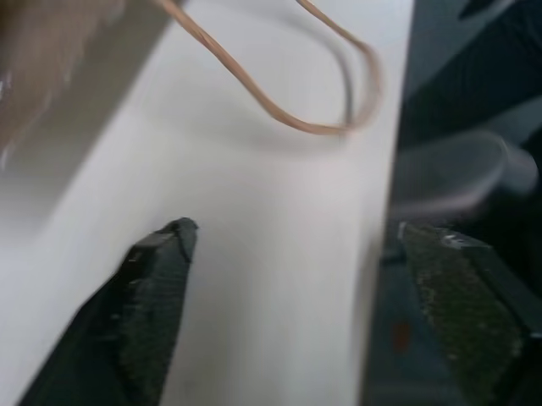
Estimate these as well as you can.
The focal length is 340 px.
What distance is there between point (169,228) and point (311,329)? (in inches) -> My estimate is 2.0 inches.
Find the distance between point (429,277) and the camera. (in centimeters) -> It's 8.3 centimeters away.
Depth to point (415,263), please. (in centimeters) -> 9.1 centimeters from the camera.
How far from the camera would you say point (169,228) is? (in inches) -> I'd estimate 3.6 inches.
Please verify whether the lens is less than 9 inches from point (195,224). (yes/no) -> Yes.
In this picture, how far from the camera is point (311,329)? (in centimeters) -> Close to 9.9 centimeters.
